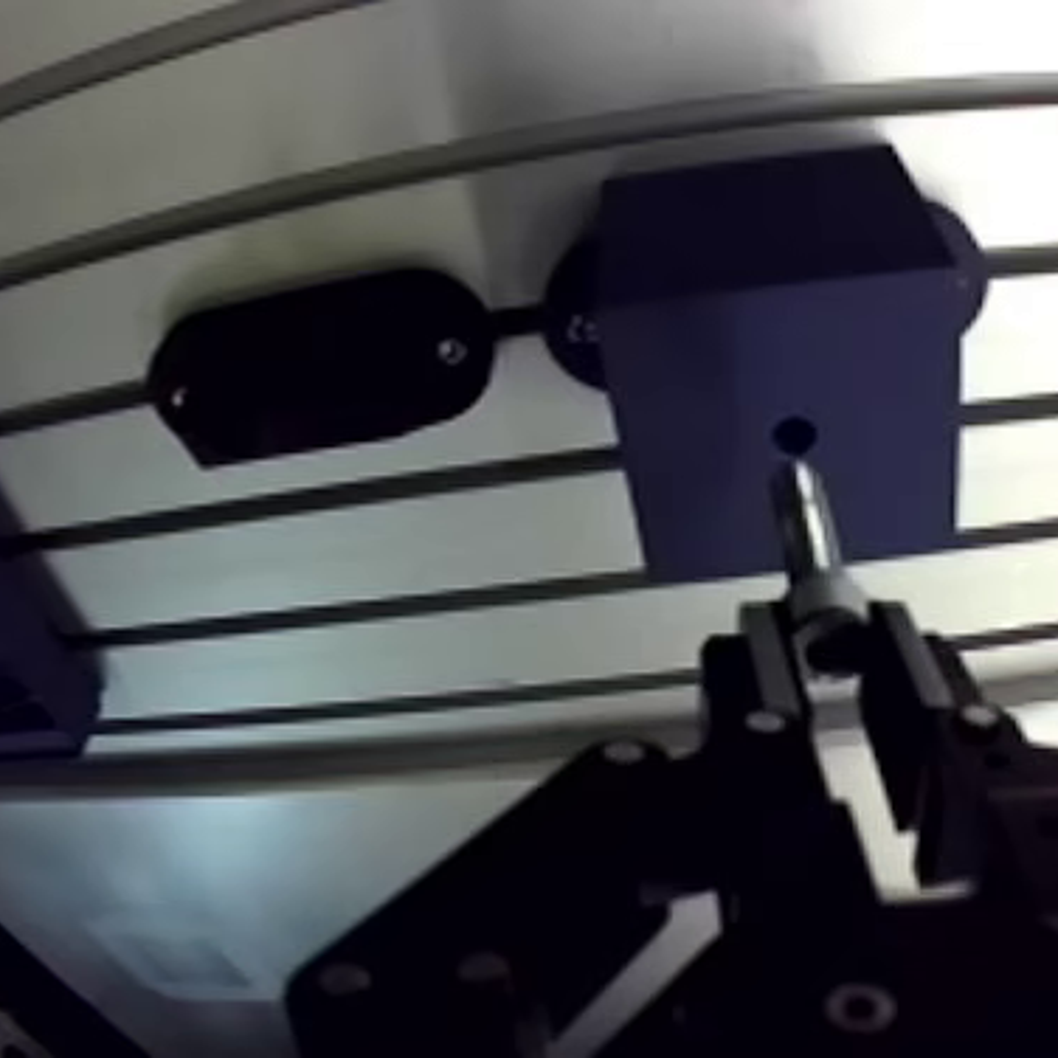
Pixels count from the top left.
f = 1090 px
**Question:** Can you tell whether the black oval fixture at pixel 316,364 is broader than 0.1 meters? (Y/N)
**Answer:** N

**Question:** Measure the black oval fixture at pixel 316,364 to the dark block at pixel 721,296, straight line. Report lengths in meters.
**Answer:** Close to 0.127 meters.

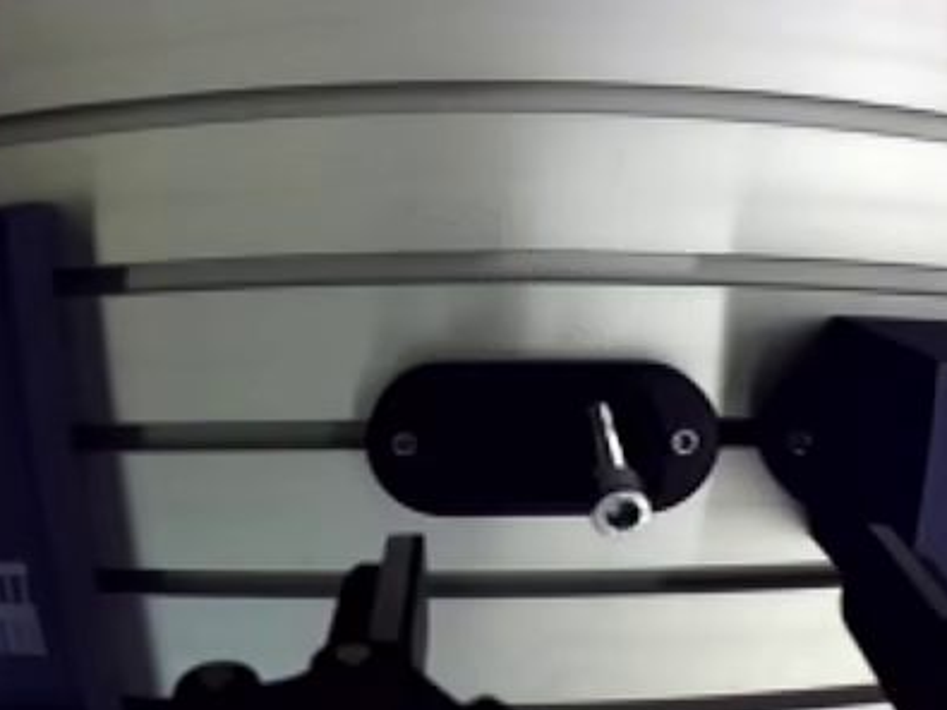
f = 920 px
**Question:** Can you tell whether the black oval holder at pixel 538,440 is broader than 0.028 meters? (Y/N)
**Answer:** Y

